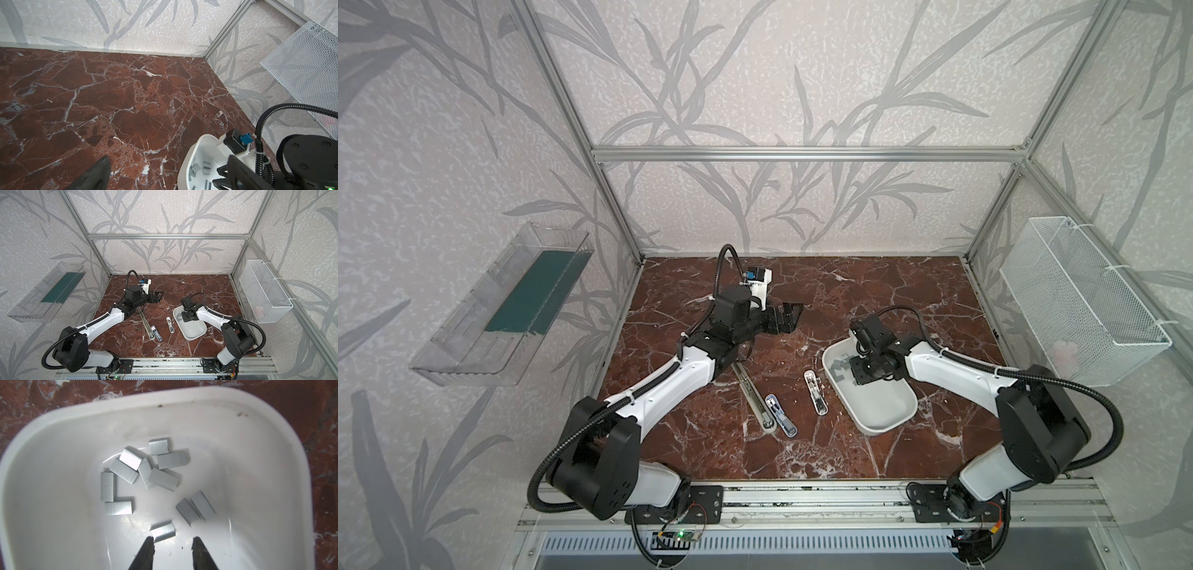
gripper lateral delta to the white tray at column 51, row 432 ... Left: 0.06 m.
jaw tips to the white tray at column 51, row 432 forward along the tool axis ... 0.01 m.
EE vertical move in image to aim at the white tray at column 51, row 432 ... Up.
